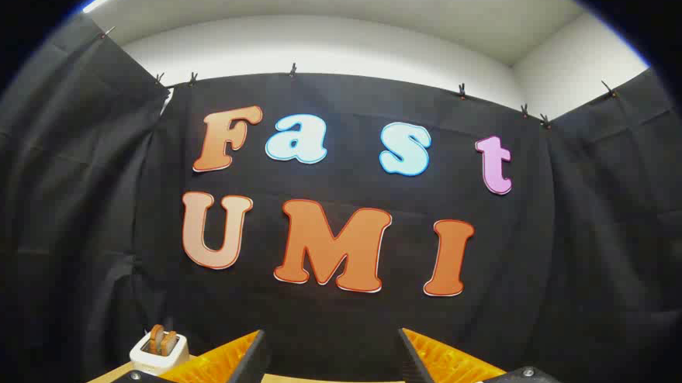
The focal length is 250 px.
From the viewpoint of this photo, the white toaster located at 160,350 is 377 millimetres away.
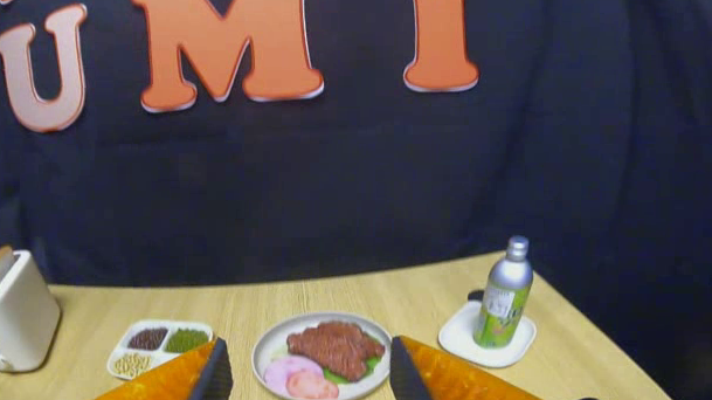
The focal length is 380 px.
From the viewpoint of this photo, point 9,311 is 371 millimetres away.
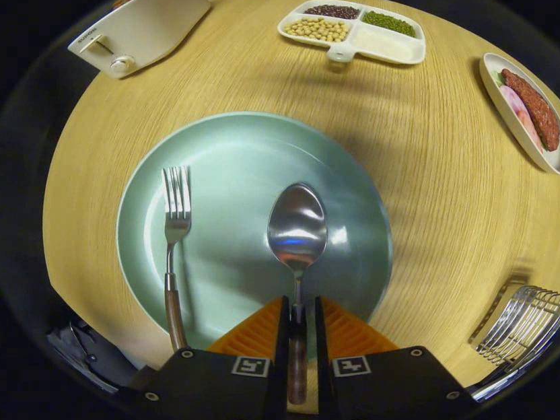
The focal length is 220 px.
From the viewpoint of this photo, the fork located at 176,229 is 161 millimetres away.
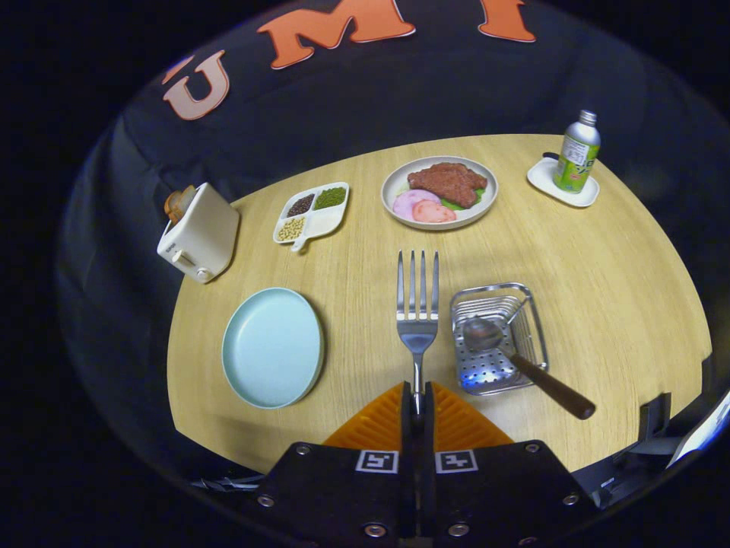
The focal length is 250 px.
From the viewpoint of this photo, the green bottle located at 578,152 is 230 millimetres away.
